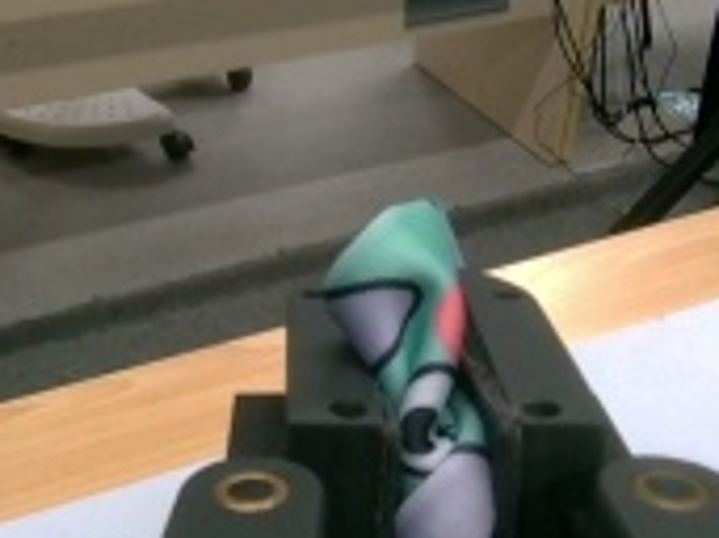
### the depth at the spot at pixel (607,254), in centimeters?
58.4

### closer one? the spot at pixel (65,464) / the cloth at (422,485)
cloth at (422,485)

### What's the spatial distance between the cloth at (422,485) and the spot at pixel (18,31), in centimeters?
133.1

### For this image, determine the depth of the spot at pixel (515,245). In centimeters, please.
163.3

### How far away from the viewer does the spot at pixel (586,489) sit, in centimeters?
8.0

